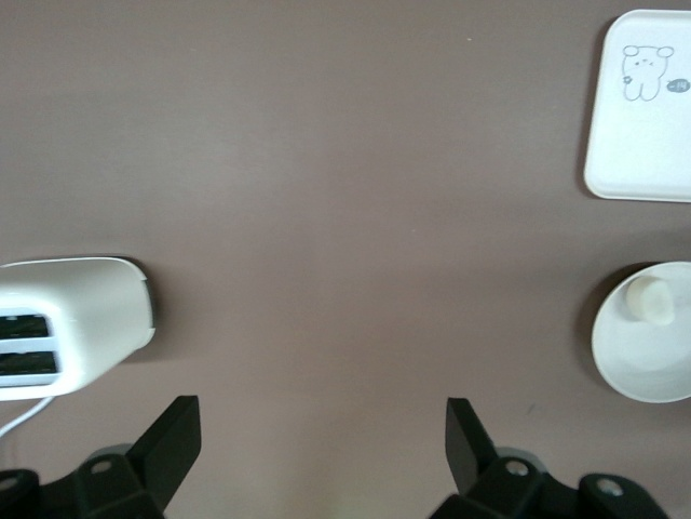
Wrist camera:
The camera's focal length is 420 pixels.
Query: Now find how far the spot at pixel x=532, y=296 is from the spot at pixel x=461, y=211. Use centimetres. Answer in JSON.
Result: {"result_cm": 15.5}
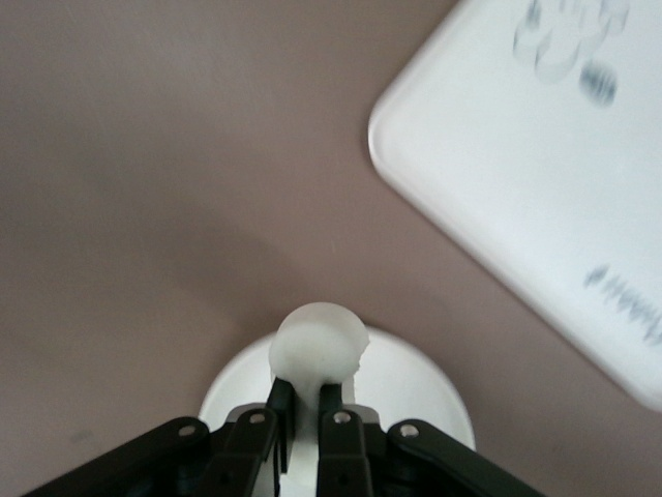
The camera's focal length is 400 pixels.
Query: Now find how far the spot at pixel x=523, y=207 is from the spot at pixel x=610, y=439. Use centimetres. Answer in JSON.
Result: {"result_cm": 17.9}
